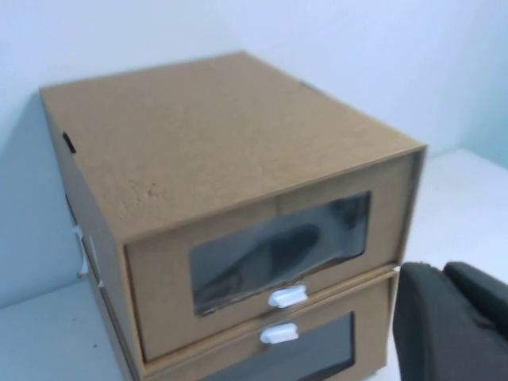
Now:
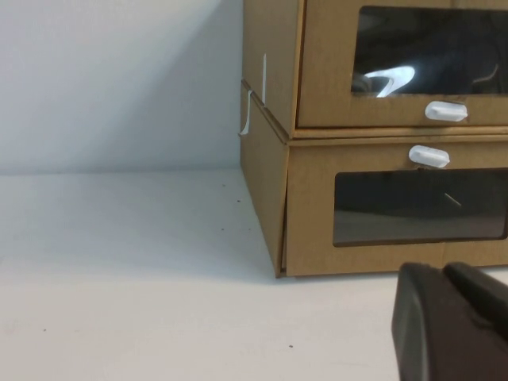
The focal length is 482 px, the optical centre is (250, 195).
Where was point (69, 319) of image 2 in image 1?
out of view
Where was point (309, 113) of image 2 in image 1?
[156, 348]
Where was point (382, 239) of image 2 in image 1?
out of view
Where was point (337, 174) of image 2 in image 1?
[198, 379]
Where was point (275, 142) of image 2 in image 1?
[124, 351]
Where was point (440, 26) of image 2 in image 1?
[269, 236]
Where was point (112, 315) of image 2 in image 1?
out of view
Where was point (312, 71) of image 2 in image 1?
[150, 316]
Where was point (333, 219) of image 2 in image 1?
out of view
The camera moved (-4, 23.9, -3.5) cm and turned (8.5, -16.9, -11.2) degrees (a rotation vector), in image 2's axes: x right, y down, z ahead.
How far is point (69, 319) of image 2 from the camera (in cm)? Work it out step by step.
Match in image 1: out of view, so can't triangulate
Estimated depth ≈ 40.2 cm
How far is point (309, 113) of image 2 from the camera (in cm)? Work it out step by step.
Match in image 1: (156, 348)
Lens distortion: small
With the camera's turn undone = (156, 348) rotated by (-8.5, 16.9, 11.2) degrees = (261, 418)
Shift in y = 418 − 113 = 305 px
Pixels from centre = 418 − 195 = 223 px
Depth = (focal length × move down − pixels from centre × move ahead) / shift = (482 × 23.9 − 223 × (-3.5)) / 305 = (11519.8 − (-780.5)) / 305 = 12300.3 / 305 = 40.3 cm
